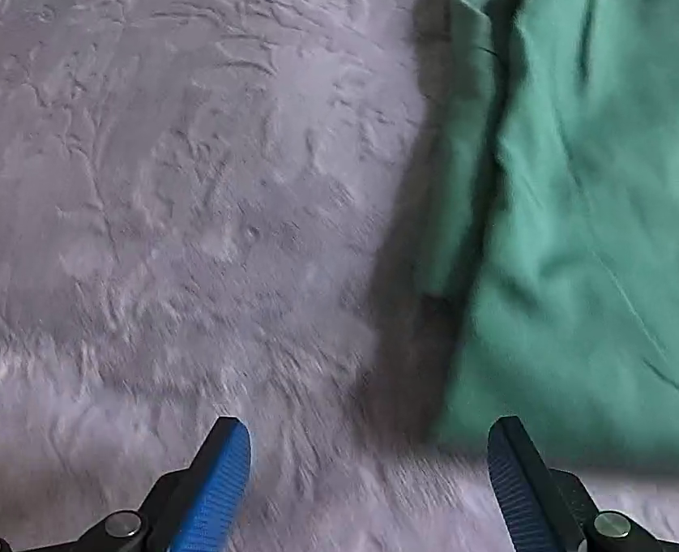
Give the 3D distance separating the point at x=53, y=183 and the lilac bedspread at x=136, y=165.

It comes to 1.9 inches.

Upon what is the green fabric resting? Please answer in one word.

Blanket

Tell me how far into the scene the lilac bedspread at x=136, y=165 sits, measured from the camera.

Maybe 8.2 inches.

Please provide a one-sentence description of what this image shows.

A piece of green fabric, apparently a garment, lies on a fuzzy greyish-purple blanket, with two gripper fingers with blue inner pads visible at the bottom of the view.

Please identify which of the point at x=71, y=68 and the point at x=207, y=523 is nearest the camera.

Going with the point at x=207, y=523.

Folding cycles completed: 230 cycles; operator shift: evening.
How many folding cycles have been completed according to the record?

230 cycles

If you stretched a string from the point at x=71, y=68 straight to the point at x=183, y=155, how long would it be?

It comes to 4.2 inches.

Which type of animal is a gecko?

A reptile

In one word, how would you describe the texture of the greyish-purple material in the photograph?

Fuzzy

